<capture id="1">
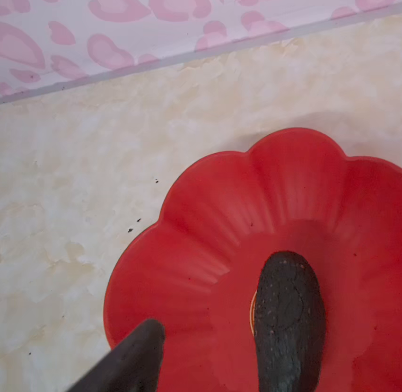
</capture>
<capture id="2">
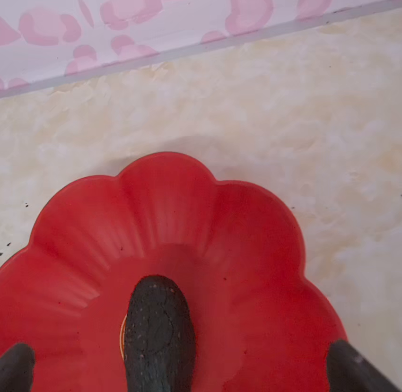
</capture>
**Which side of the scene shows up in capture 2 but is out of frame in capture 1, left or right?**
Right

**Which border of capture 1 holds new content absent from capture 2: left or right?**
Left

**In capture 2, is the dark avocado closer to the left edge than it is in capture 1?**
Yes

